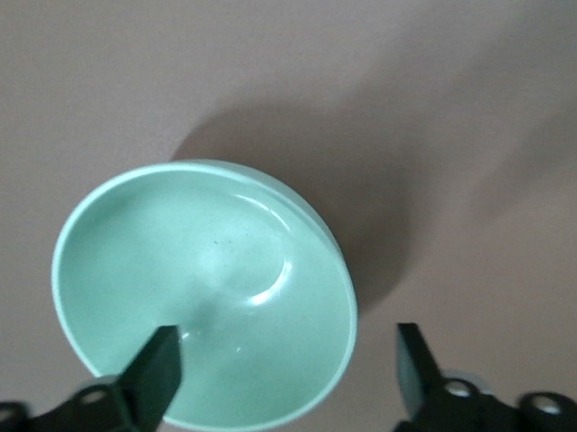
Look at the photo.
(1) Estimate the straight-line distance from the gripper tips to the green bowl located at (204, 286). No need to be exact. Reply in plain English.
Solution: I estimate 8 centimeters.
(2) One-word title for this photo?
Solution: Bowl
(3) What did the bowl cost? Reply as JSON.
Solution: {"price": null, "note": "can't tell from the photo"}
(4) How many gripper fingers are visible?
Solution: Two gripper fingers are visible.
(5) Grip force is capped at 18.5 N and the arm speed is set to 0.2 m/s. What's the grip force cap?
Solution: 18.5 N
